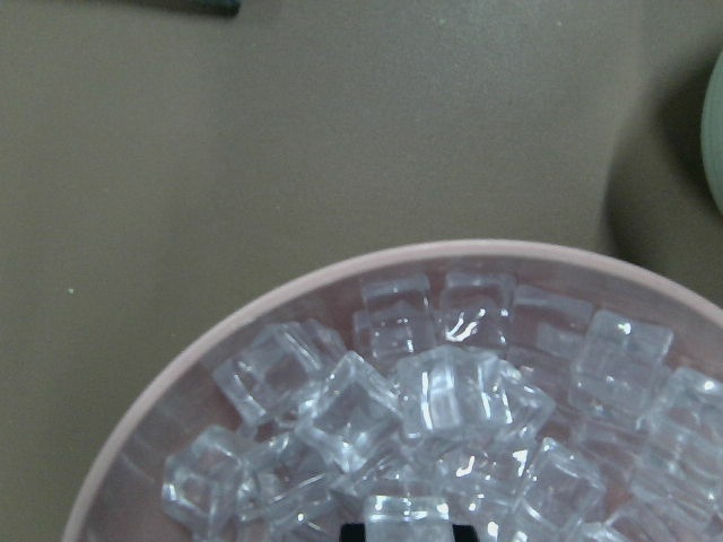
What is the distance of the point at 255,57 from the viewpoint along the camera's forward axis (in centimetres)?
20.5

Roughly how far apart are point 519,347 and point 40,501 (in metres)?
0.206

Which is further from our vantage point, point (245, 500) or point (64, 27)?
point (64, 27)

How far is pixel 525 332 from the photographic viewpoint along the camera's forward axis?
0.589 ft

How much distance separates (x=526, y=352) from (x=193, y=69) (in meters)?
0.165

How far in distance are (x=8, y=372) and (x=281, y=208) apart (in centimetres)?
13.1

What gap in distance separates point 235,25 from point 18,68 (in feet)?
0.285

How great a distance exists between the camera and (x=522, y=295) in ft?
0.585

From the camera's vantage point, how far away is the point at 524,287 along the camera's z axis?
0.584 feet

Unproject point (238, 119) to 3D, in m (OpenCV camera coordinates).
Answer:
(-0.049, -0.060, 0.207)

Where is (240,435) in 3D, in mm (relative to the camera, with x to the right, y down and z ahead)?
(-39, 53, 166)

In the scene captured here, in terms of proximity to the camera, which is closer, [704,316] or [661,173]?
[704,316]

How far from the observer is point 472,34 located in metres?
0.206

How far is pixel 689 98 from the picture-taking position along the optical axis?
0.209 meters

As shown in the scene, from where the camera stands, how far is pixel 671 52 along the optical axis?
20.8 cm

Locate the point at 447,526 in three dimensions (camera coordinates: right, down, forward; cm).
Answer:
(2.3, 6.9, 14.0)

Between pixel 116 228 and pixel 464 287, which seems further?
pixel 116 228

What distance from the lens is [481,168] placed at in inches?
8.27

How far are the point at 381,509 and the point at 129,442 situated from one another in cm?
7.4

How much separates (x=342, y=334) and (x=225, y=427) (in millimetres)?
47

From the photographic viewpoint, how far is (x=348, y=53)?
0.674 feet
